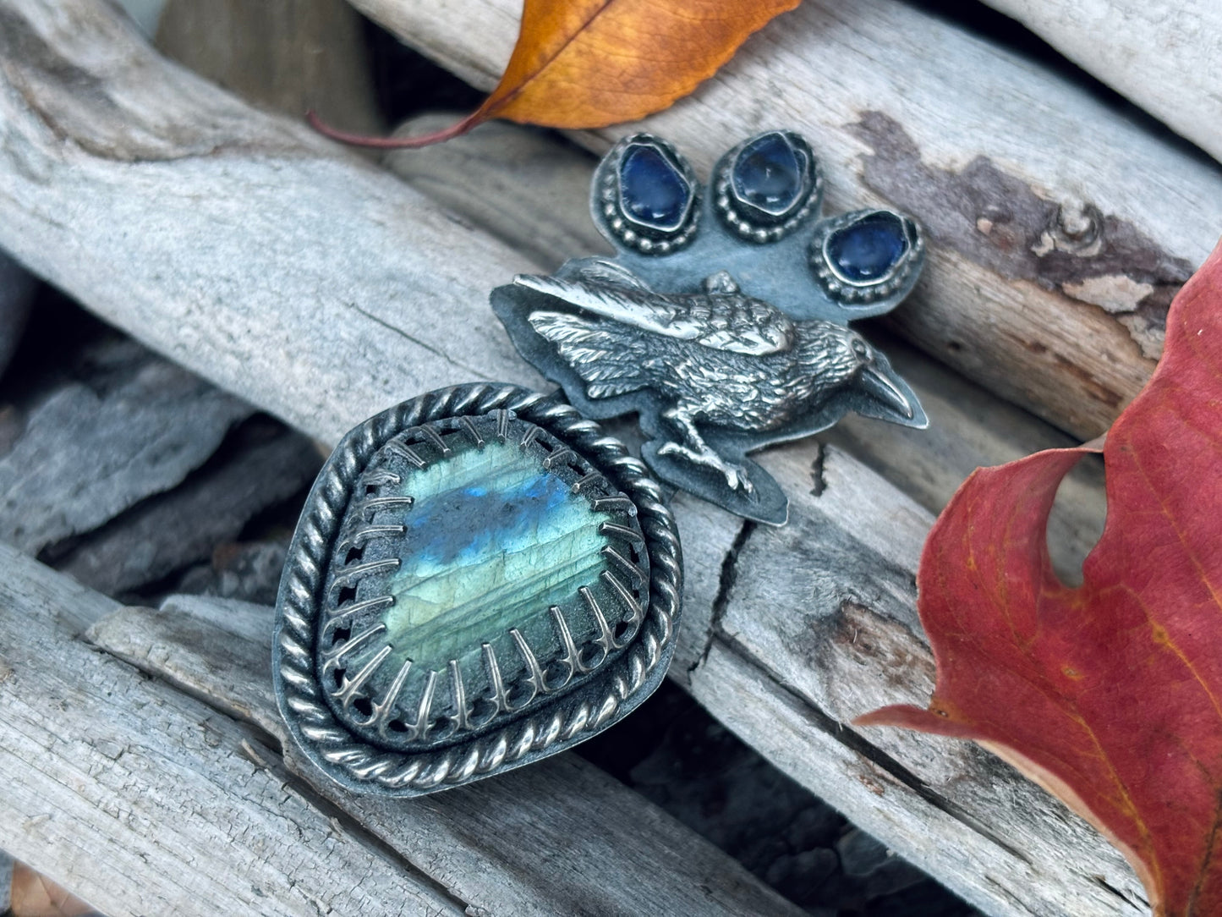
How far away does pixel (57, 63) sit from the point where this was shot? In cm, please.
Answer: 17 cm
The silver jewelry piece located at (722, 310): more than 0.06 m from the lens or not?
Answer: yes
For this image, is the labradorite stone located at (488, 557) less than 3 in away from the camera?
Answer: no
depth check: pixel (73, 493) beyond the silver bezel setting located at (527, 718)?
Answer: yes
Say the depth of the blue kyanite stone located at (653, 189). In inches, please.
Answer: 6 in
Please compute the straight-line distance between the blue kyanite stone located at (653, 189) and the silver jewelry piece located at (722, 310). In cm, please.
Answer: 2 cm
